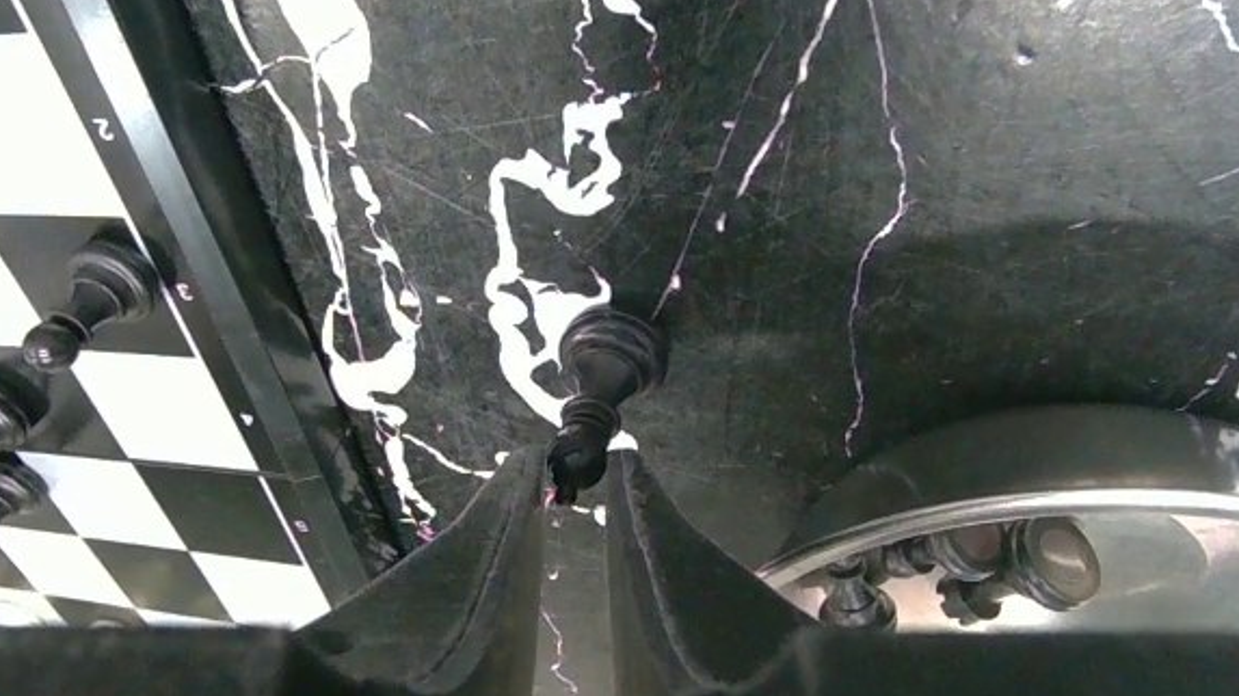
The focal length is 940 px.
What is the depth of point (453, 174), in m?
0.15
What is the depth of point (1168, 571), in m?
0.17
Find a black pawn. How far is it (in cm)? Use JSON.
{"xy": [113, 273], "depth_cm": 15.7}
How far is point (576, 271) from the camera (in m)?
0.16
